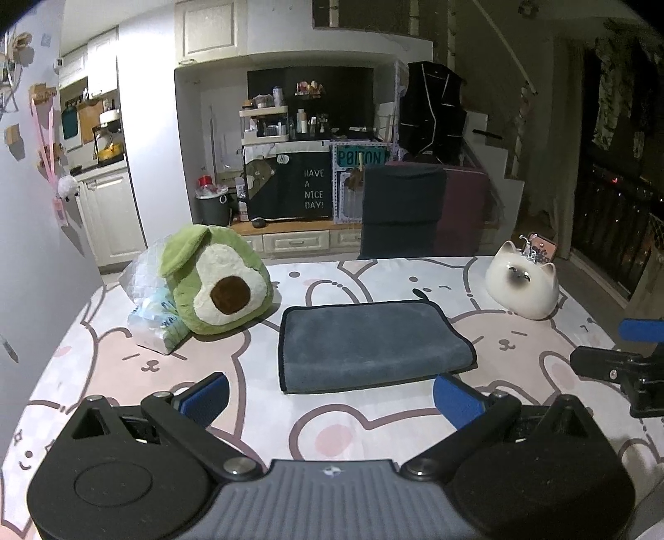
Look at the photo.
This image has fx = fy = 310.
[request] What depth would a depth sensor at the camera report for pixel (211, 111)? Roughly is fine. Say it as you would aloud.
[reply] one hundred eighty-nine centimetres
[request] Length of the straight line joining pixel (490, 323) and pixel (544, 127)? Roughly is fine. Say it as you would aloud.
[reply] two hundred seventy-seven centimetres
[request] Tell me whether pixel (309, 360) is closer to the camera than pixel (544, 127). True or false?
[reply] true
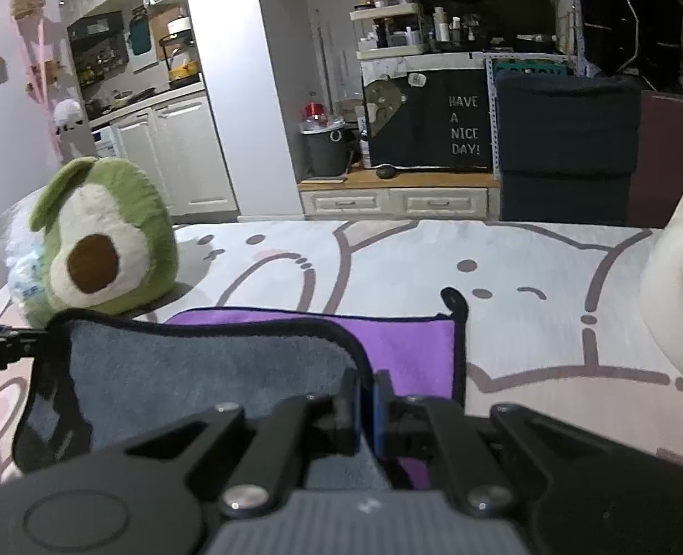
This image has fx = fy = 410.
[request] What depth would a depth sensor at the camera report for pixel (600, 257)? Roughly is fine. Say it as you would aloud.
[reply] thirty-four centimetres
[request] Length of the straight line joining pixel (63, 54) and pixel (243, 148)? Roughly is fine. Say it as you would aloud.
[reply] one hundred twenty-nine centimetres
[request] Tell me whether pixel (243, 148) is closer to the camera than pixel (461, 71). True or false?
[reply] false
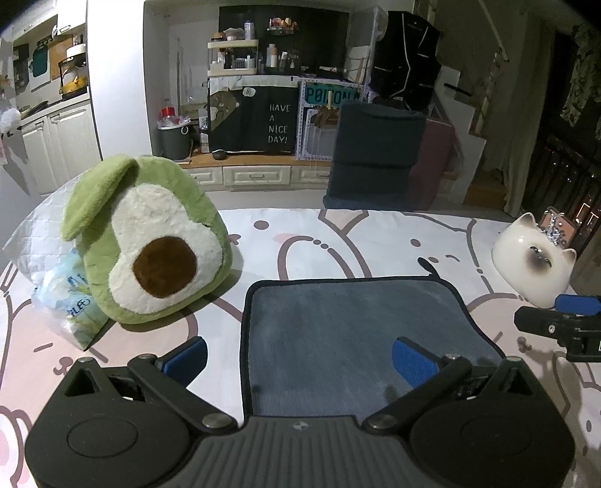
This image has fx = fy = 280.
[request] What depth would a depth sensor at the camera report for pixel (59, 238)? Roughly is fine. Say it as you would aloud.
[reply] twenty-two centimetres
[request] Length of the straight line joining pixel (73, 275) and pixel (59, 238)? Roughly is fine. Say it as you would aloud.
[reply] four centimetres
[request] Tell me whether pixel (136, 160) is closer to the camera than pixel (481, 87). True or false?
[reply] true
